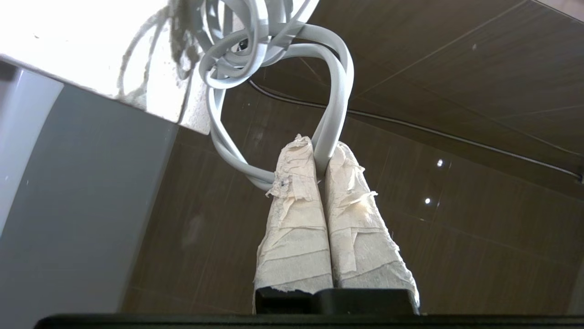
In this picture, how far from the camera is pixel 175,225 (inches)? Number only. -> 38.3
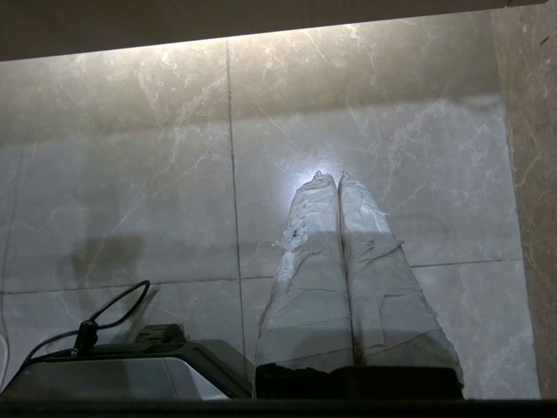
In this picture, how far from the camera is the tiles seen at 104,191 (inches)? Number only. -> 33.2
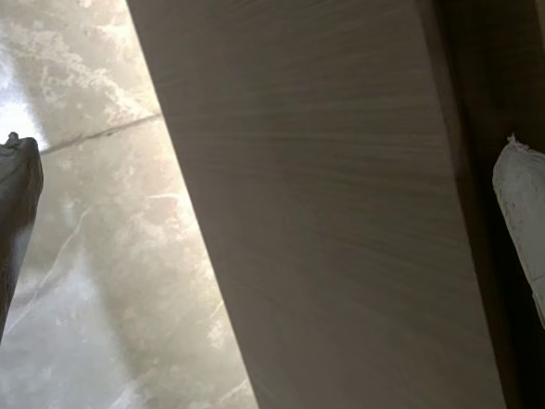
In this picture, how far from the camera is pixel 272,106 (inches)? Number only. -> 9.2
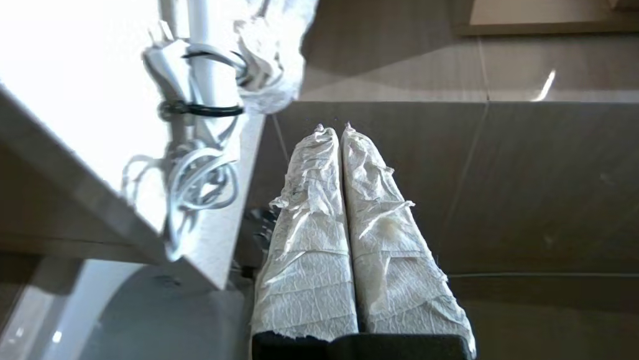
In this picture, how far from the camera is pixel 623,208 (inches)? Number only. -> 25.2
